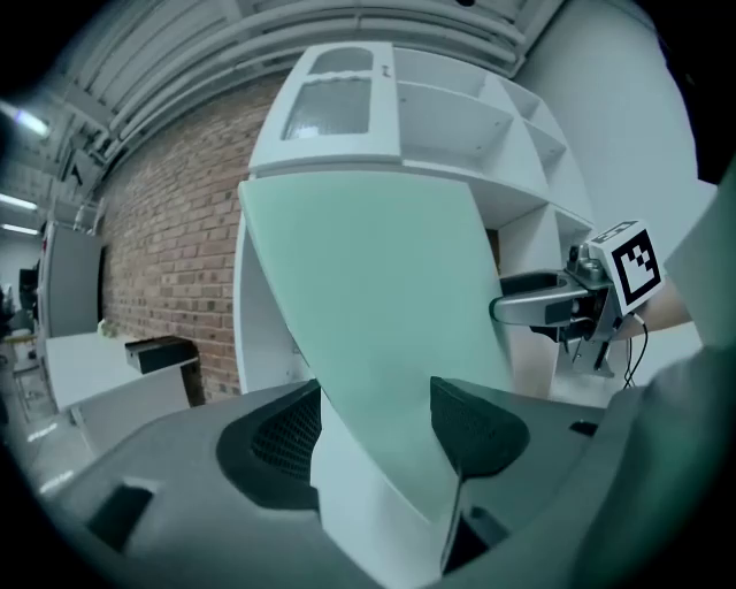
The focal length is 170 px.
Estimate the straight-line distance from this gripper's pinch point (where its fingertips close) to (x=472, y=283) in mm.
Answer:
113

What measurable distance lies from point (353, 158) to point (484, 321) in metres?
0.326

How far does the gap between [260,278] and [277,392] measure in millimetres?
336

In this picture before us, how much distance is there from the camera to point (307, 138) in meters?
0.253

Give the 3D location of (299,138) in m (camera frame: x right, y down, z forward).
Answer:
(-0.141, -0.300, 0.253)

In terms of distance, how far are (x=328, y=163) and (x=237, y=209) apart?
558 millimetres

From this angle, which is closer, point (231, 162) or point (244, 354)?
point (244, 354)

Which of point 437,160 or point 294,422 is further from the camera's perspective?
point 437,160

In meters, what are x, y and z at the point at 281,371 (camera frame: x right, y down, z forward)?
(-0.244, 0.205, 0.411)

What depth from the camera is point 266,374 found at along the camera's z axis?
1.105 ft

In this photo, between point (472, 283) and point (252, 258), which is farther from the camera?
point (252, 258)

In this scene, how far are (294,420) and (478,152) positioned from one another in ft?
2.823

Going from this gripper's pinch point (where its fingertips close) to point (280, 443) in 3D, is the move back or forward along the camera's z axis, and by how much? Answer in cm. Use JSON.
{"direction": "back", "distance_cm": 5.7}

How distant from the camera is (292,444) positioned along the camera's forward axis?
0.062m

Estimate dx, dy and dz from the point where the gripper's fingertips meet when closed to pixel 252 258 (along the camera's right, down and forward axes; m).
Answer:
(-0.245, -0.124, 0.189)

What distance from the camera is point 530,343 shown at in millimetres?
380

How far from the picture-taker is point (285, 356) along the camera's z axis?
444 millimetres

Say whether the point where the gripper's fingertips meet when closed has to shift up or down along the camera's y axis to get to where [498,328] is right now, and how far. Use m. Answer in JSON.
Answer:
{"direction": "up", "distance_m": 0.023}

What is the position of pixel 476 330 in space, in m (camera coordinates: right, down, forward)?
(0.080, 0.028, 0.121)

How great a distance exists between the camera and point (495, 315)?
0.154 m

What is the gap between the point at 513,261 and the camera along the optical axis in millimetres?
457

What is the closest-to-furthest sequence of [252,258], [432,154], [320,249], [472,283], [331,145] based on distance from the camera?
[320,249] → [472,283] → [331,145] → [252,258] → [432,154]

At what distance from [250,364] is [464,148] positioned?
0.921 metres

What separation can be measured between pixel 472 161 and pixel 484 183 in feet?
1.284

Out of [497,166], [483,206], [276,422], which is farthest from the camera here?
[497,166]

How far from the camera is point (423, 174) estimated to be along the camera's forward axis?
0.299 meters

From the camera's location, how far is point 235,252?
56.0cm
